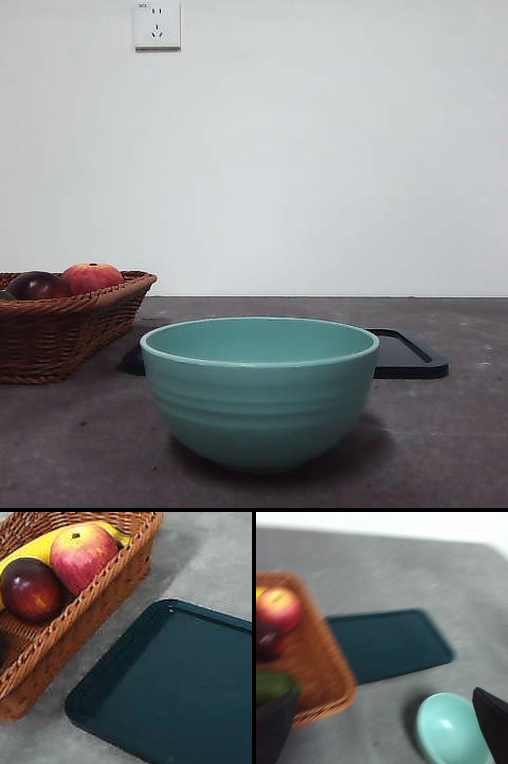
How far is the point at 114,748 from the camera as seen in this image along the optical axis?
485 mm

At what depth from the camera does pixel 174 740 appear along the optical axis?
1.533ft

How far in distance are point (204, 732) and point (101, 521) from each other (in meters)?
0.312

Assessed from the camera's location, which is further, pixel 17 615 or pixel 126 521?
pixel 126 521

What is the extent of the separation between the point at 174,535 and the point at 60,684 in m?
0.241

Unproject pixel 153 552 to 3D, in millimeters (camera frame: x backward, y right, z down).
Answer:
(-671, 33, -100)

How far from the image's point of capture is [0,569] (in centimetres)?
63.4

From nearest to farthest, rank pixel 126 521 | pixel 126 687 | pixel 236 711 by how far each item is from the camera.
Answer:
pixel 236 711 → pixel 126 687 → pixel 126 521

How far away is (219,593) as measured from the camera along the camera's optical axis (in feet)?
1.915

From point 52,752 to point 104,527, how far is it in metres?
0.264

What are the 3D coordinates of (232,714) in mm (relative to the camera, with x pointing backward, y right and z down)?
(-467, 88, 63)

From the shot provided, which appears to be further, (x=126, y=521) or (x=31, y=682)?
(x=126, y=521)

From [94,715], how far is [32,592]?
0.485ft

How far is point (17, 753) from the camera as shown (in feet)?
1.692

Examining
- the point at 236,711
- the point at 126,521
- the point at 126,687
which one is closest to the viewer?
the point at 236,711

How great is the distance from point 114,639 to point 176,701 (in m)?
0.116

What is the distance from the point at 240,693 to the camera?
0.479m

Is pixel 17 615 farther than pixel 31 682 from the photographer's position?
Yes

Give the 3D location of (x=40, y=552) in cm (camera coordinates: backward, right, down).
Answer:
(-64.3, -9.1, -9.4)

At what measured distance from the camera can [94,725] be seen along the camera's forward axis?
50.3cm

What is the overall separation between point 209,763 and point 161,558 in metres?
0.290

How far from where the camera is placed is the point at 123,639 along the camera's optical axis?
1.866 feet

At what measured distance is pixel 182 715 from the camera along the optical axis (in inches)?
19.02
